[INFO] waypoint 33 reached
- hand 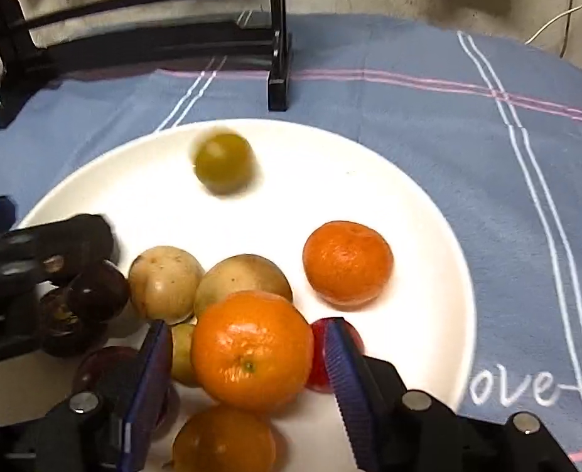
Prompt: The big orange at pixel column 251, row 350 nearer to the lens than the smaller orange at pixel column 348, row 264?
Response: Yep.

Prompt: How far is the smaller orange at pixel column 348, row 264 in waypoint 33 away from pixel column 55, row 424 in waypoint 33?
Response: Roughly 0.137 metres in a straight line.

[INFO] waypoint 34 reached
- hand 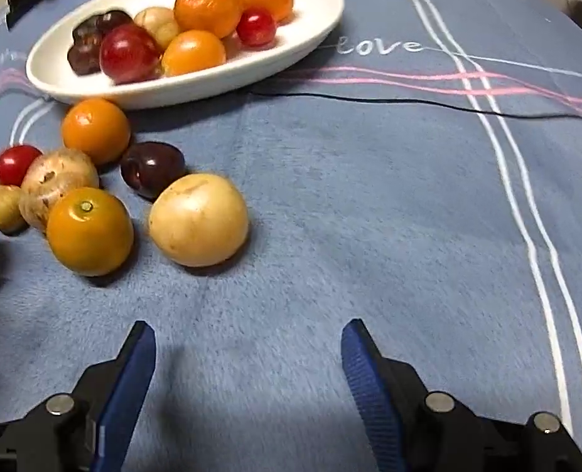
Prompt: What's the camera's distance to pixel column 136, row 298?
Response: Somewhere near 0.147 metres.

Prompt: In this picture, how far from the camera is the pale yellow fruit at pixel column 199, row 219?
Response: I'd estimate 0.135 metres.

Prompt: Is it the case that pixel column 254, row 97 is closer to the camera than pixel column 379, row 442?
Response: Nope.

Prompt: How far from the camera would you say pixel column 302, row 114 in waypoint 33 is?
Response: Pixel column 302, row 114 in waypoint 33 sits about 0.328 metres away.

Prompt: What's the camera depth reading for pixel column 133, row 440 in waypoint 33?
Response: Roughly 0.064 metres from the viewpoint.

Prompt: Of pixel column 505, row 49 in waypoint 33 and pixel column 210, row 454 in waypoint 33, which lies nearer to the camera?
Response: Pixel column 210, row 454 in waypoint 33 is closer.

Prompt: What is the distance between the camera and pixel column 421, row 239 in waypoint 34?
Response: It's roughly 0.159 metres from the lens.

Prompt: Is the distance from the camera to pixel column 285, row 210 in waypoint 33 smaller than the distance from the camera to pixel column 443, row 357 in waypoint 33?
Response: Nope.

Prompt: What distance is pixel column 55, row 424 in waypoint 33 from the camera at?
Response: I'd say 0.058 metres.

